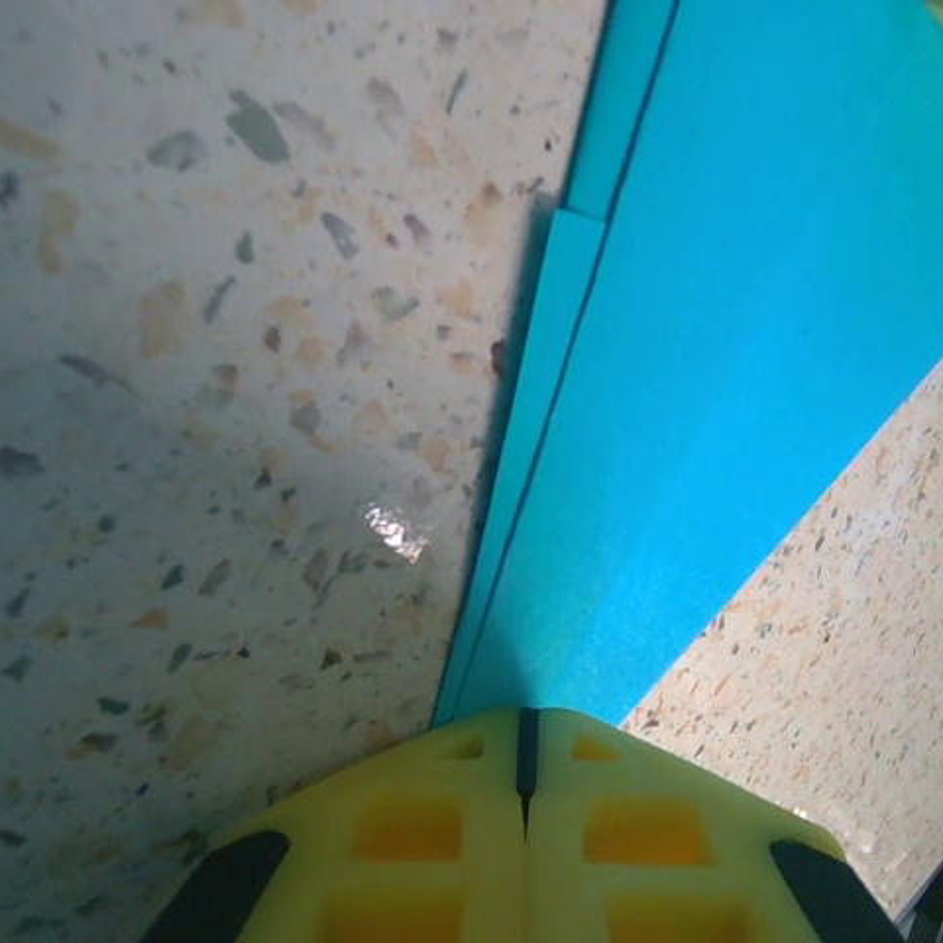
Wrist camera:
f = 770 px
1. Am I to the right of the teal-blue sheet at (773, 293), meaning I should slide left?
(A) No
(B) Yes
(A)
2. Estimate the vertical offset, in the end effector's frame, from the end-effector axis to the teal-blue sheet at (773, 293).
(A) down: 2 in
(B) up: 2 in
(B)
